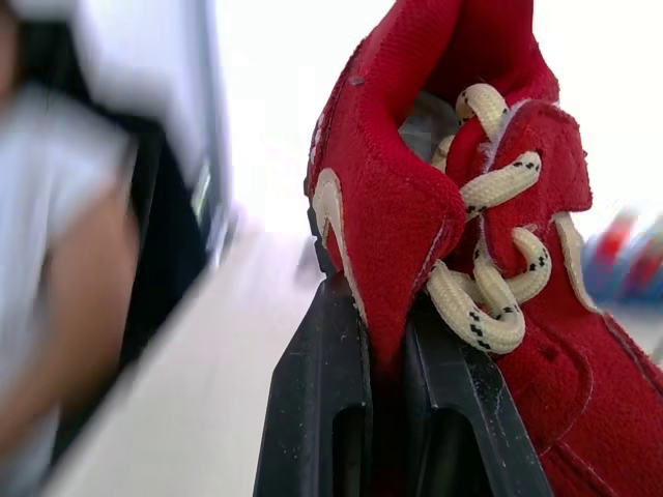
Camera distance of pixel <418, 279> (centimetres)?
7
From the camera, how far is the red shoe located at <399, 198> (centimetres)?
7
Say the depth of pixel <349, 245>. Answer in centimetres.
7
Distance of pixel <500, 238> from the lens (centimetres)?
8
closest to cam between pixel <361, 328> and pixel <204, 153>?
pixel <361, 328>
